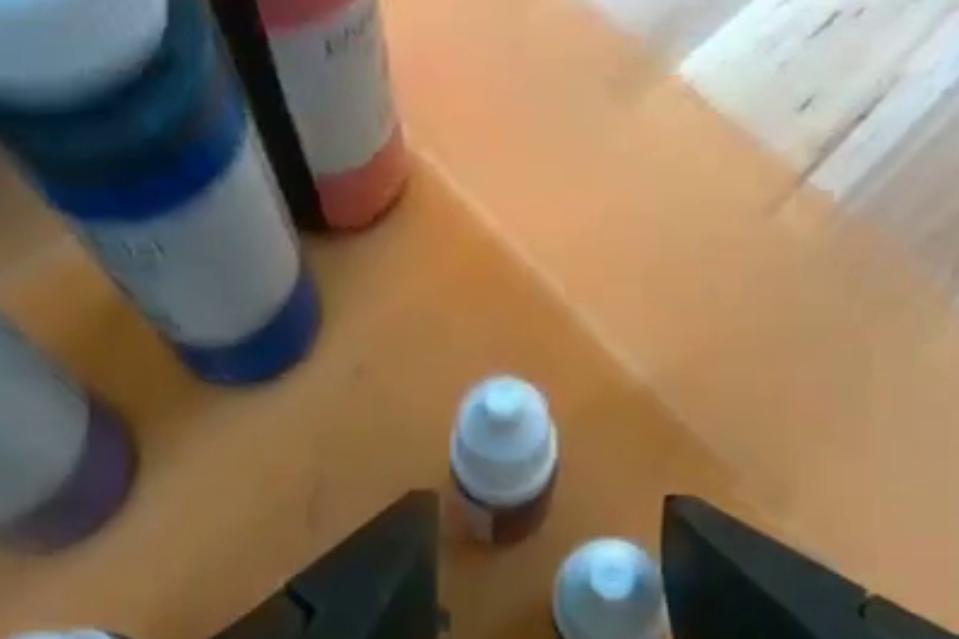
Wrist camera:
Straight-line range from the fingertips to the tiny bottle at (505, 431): 0.02 metres.
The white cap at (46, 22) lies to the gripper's left.
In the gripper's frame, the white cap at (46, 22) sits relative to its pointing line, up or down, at 0.07 metres up.
